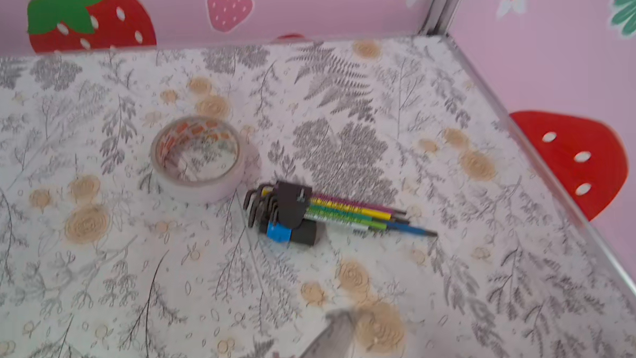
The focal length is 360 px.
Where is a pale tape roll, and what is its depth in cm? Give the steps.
Position in the image: (198, 153)
Endpoints: (150, 153), (244, 167)
Apparent size = sqrt((244 - 150)^2 + (167 - 153)^2) = 95 px
True size ≈ 9.0 cm
Depth = focal length * true size / apparent size = 360 * 9.0 / 95 = 34.1 cm
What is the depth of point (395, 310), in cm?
30.2
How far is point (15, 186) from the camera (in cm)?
34.1
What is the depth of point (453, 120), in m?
0.44
